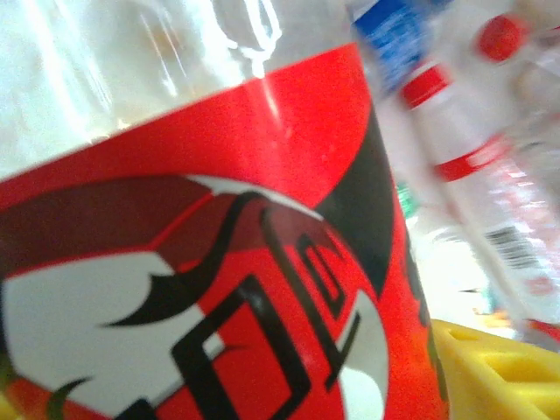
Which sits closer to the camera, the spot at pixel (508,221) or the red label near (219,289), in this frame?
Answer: red label near (219,289)
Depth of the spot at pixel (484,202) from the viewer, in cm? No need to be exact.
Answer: 23
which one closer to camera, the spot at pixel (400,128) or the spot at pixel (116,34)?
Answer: spot at pixel (116,34)
